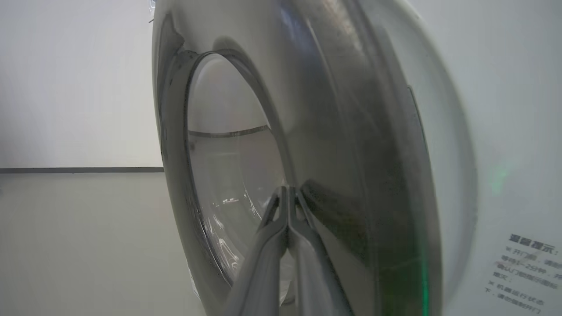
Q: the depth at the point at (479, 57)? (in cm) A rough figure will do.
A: 10
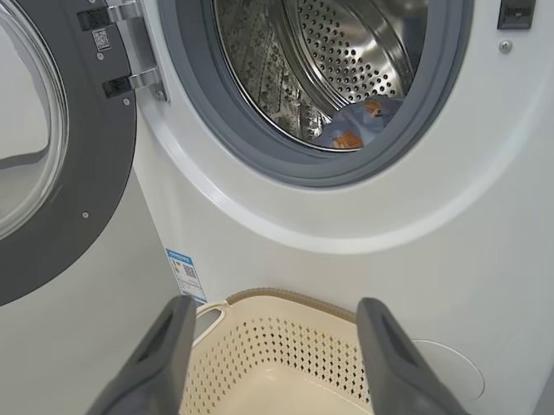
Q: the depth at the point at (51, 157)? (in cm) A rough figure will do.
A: 44
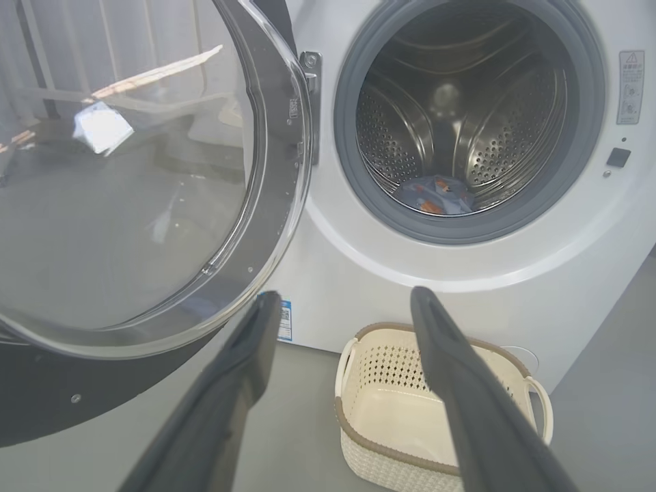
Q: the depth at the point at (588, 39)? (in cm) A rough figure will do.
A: 31
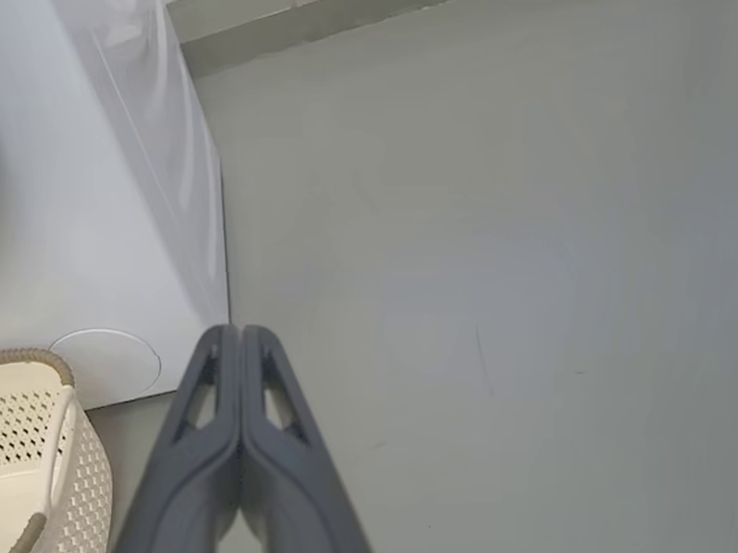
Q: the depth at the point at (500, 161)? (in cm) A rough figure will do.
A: 79
